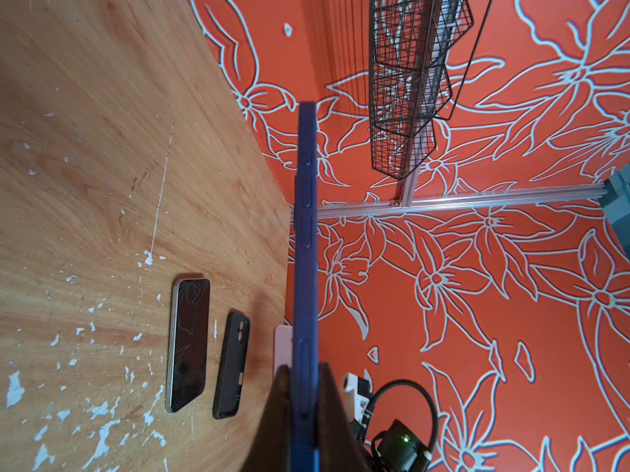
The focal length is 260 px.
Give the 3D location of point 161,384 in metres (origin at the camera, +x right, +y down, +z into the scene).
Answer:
(-0.178, 0.160, 0.299)

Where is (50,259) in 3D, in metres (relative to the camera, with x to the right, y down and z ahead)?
(-0.204, 0.017, 0.191)

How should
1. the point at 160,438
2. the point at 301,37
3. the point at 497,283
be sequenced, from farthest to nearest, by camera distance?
the point at 497,283 → the point at 301,37 → the point at 160,438

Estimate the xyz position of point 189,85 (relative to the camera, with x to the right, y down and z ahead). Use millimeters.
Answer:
(-186, -209, 372)

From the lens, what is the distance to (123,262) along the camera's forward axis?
0.835 ft

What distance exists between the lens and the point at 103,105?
238 millimetres

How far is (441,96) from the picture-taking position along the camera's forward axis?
557 millimetres

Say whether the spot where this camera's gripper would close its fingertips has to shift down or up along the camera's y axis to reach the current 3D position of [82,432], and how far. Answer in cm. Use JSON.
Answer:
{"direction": "down", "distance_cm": 10.5}

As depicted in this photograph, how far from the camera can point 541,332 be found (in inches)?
28.97

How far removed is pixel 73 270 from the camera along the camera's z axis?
0.207 metres

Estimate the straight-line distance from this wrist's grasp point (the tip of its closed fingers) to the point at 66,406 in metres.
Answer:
0.229

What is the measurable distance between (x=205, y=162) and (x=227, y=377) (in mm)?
332

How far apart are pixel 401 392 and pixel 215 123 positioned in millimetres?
761

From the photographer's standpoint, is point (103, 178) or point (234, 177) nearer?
point (103, 178)

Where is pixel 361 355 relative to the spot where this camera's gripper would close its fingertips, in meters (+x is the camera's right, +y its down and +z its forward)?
(0.138, 0.276, 0.693)

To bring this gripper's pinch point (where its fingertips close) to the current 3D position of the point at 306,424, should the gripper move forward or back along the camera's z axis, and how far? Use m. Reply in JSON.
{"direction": "back", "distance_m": 0.025}

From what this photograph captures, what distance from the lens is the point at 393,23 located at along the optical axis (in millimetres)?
446

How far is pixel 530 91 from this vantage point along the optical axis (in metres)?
0.562

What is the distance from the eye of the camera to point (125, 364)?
25.3 cm

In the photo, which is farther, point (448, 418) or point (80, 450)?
point (448, 418)

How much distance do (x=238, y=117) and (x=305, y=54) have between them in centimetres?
17.3

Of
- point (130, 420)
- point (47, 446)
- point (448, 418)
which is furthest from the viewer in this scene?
point (448, 418)

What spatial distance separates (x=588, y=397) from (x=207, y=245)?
2.977 ft

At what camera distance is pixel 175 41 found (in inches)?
13.62

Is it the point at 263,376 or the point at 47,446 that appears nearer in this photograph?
the point at 47,446

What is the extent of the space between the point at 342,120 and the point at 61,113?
0.534m

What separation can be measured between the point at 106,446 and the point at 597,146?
1071 millimetres
